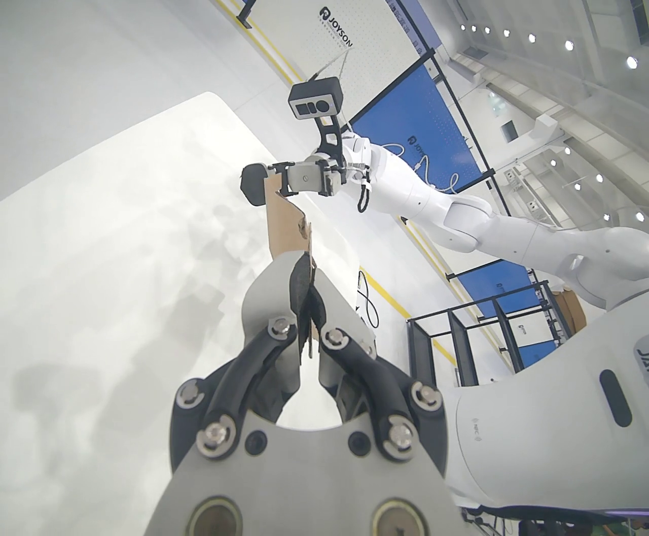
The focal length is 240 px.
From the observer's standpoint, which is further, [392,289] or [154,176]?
[392,289]

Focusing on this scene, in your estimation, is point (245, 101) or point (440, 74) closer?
point (245, 101)

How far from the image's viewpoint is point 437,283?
335.0cm

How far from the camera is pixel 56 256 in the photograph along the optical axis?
9.42 inches

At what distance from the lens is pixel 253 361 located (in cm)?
7.7

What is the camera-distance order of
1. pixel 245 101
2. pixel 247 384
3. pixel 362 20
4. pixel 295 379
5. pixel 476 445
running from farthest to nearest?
pixel 362 20 > pixel 245 101 > pixel 476 445 > pixel 295 379 > pixel 247 384

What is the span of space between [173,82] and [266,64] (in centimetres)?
136.4

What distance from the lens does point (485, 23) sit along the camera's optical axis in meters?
4.182

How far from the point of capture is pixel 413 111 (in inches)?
95.76

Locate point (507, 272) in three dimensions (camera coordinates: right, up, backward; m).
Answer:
(2.782, 0.001, -3.306)

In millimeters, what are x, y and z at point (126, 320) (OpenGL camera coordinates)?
(-210, -55, -269)

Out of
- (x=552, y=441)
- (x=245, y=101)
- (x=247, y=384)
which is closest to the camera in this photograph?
(x=247, y=384)

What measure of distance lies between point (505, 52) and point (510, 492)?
7.054 metres

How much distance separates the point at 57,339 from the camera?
21.8 centimetres

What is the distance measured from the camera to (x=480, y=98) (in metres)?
4.081

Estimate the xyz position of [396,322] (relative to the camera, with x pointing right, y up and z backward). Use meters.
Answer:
(0.742, -0.429, -2.086)

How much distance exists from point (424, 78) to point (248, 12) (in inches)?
70.53

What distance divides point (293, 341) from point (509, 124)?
587.9 centimetres

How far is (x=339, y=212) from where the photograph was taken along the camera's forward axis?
217.4 centimetres

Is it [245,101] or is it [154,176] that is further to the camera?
[245,101]

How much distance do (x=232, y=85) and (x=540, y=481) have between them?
232.7 centimetres

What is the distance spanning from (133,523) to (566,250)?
721 mm

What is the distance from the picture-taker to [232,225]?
43.8 centimetres
